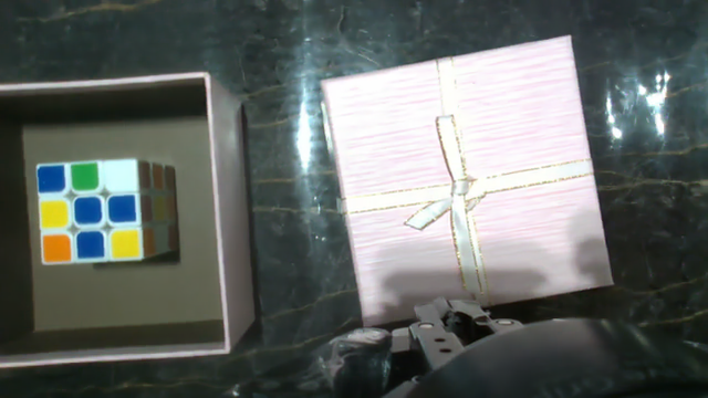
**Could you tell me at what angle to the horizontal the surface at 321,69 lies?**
~0 degrees

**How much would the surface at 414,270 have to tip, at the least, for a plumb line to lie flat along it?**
~87 degrees

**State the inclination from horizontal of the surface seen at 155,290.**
~2 degrees

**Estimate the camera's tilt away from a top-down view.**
~1 degree

